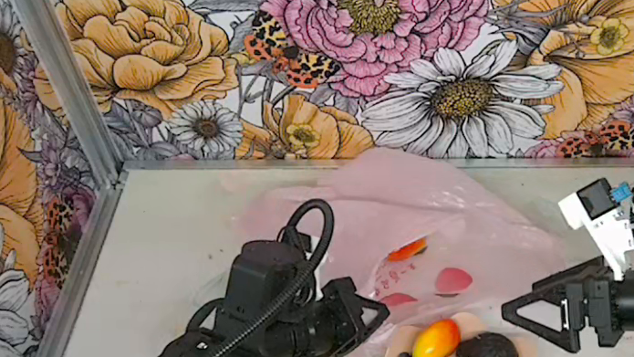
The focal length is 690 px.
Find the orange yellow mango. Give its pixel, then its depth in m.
(436, 341), 0.920 m
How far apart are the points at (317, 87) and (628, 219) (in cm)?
67.6
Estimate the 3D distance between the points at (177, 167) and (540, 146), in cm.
67.1
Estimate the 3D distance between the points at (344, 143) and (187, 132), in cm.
28.1
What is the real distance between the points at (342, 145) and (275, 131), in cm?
12.2
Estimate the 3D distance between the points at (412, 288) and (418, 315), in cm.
9.9
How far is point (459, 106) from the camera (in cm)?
119.7
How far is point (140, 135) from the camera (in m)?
1.247
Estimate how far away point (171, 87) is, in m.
1.169
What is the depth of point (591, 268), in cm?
64.8
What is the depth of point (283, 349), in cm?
67.4
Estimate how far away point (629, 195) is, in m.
0.637
